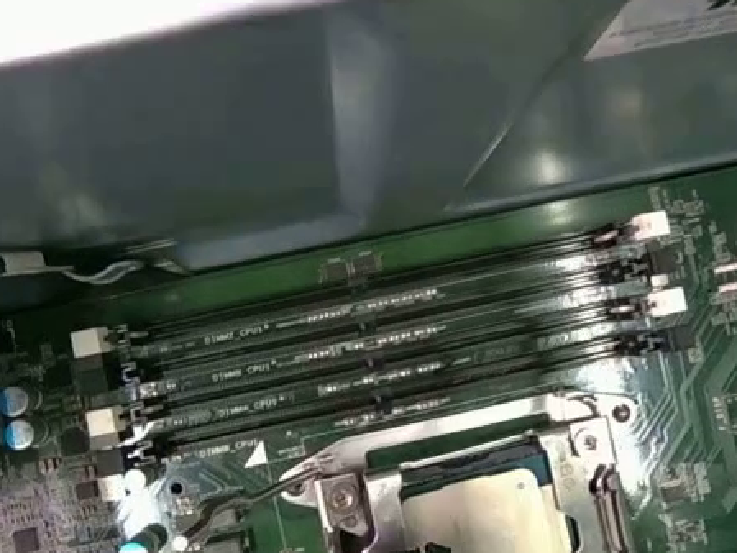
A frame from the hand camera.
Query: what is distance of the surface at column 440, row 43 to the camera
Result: 3.0 inches
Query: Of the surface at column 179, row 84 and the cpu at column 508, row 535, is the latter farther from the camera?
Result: yes
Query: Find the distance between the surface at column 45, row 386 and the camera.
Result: 7.0 inches
